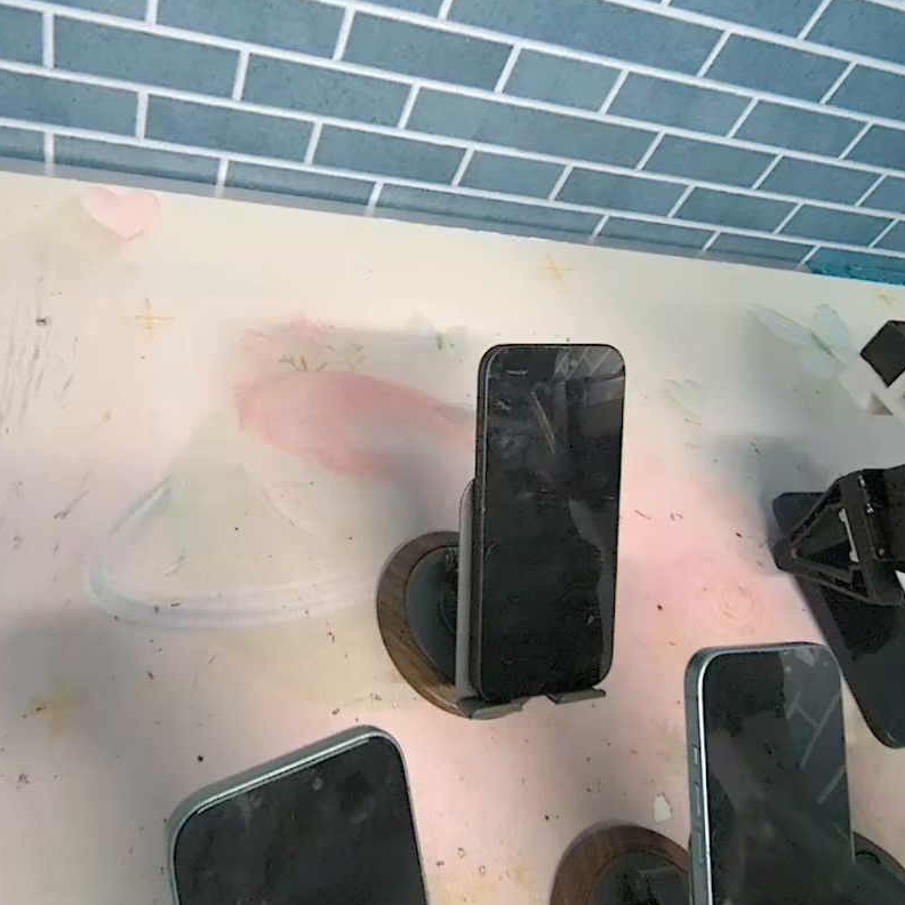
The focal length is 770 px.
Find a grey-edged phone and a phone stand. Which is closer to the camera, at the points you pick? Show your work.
Grey-edged phone: at (765, 694), depth ≈ 28.2 cm
Phone stand: at (414, 603), depth ≈ 39.4 cm
Depths: 28.2 < 39.4
Closer: grey-edged phone
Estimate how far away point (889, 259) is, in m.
0.808
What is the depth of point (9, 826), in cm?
30.0
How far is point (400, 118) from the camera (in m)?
0.582
